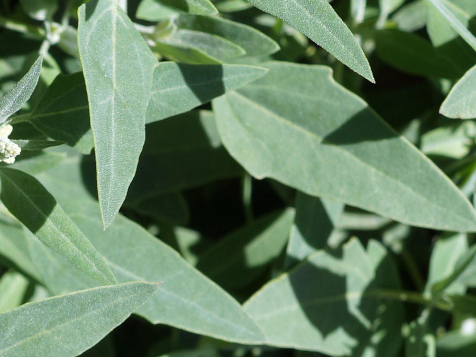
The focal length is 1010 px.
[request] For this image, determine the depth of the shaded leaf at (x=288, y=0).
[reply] 12.9 cm
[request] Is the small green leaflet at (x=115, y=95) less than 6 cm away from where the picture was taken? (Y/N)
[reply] N
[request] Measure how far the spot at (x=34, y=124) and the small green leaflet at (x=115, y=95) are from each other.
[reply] 2.2 cm
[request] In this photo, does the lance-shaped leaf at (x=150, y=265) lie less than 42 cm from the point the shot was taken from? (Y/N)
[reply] Y
